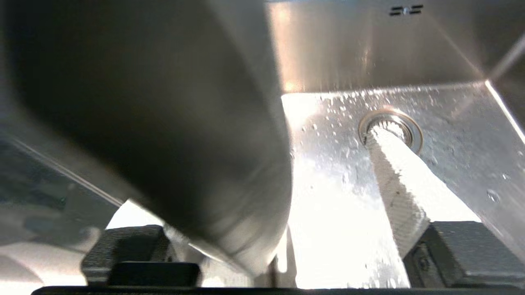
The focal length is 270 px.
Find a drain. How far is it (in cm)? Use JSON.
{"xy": [389, 119], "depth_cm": 51.2}
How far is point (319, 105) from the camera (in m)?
0.53
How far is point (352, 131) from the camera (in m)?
0.50
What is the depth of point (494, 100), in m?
0.51
